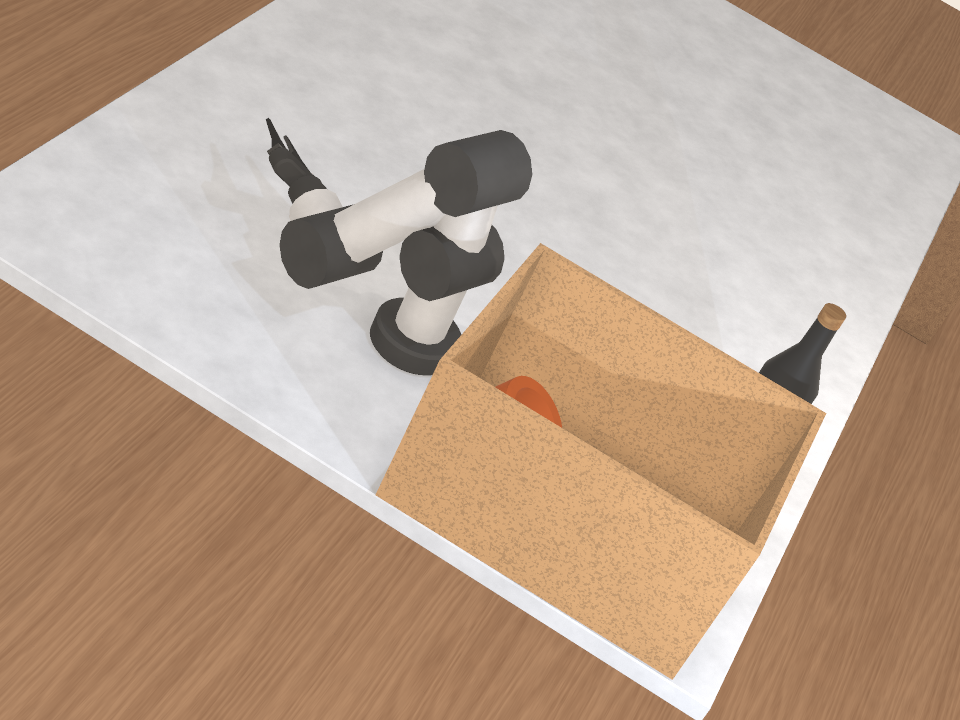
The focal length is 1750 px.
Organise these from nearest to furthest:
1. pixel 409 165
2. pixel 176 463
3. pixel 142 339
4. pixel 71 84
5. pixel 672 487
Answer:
pixel 142 339 < pixel 672 487 < pixel 409 165 < pixel 176 463 < pixel 71 84

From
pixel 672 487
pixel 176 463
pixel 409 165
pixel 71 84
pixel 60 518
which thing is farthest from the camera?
pixel 71 84

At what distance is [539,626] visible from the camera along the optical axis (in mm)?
3250

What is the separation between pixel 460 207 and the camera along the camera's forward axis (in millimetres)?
2061

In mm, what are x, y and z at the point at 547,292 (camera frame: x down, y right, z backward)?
(-83, 83, -2150)

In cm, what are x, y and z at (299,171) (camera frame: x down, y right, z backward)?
(-24.1, -23.0, -223.3)

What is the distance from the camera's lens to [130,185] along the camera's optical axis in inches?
89.93

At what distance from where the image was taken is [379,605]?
314.3 centimetres

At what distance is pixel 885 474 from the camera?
13.129 feet

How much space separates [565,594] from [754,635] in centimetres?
155.1

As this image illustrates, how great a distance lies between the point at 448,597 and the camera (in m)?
3.219

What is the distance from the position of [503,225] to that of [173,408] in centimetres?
104.0

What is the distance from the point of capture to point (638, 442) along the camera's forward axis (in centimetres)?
220.5

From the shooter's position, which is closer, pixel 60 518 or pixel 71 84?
pixel 60 518

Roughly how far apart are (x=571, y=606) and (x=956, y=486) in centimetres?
230.9

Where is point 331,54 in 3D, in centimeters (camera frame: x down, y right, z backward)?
(-47.3, -23.0, -270.5)

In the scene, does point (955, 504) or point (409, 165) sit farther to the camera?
point (955, 504)

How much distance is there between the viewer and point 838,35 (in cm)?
569.2

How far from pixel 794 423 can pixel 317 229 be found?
0.623m

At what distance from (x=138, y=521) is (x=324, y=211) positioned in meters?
1.092

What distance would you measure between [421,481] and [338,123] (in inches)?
30.34

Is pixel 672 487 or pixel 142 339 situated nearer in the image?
pixel 142 339

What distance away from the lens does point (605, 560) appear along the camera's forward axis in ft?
6.358
